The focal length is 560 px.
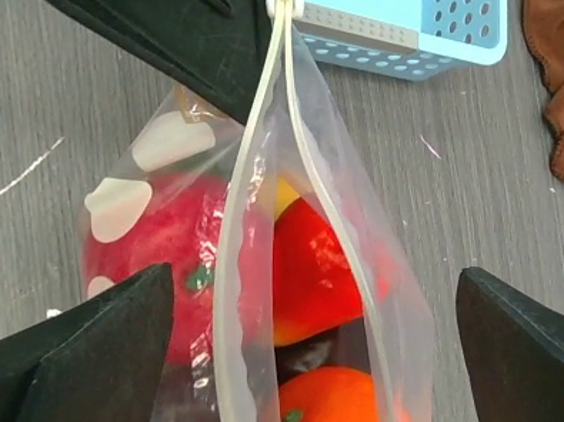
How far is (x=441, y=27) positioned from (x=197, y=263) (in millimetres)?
279

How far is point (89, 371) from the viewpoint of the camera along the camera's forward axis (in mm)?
99

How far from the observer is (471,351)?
0.434 feet

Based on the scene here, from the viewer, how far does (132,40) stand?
0.143 metres

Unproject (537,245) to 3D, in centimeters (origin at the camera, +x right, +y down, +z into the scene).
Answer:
(20.4, 2.8, 43.3)

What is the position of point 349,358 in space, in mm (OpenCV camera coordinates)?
(33, 72, 271)

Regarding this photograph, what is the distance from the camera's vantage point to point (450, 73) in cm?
42.0

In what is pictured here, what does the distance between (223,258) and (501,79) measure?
366 mm

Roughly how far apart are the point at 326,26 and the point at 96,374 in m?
0.234

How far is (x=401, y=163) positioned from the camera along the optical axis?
0.397 metres

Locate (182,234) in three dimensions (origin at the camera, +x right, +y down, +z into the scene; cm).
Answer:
(-3.4, 0.8, 19.9)

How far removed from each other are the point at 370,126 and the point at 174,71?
0.832 feet

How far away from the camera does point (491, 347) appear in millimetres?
116

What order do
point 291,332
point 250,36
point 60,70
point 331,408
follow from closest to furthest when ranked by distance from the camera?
point 250,36 < point 331,408 < point 291,332 < point 60,70

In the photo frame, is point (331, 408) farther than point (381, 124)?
No

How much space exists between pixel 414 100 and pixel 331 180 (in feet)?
0.909

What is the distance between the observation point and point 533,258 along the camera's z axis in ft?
1.413

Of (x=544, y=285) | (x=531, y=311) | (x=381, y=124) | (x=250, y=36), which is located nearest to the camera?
(x=531, y=311)

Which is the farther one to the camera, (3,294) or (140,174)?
(3,294)

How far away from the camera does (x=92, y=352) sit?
0.327 feet

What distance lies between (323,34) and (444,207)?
0.558 feet

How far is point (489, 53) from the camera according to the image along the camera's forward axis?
329 millimetres

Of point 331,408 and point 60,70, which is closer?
point 331,408
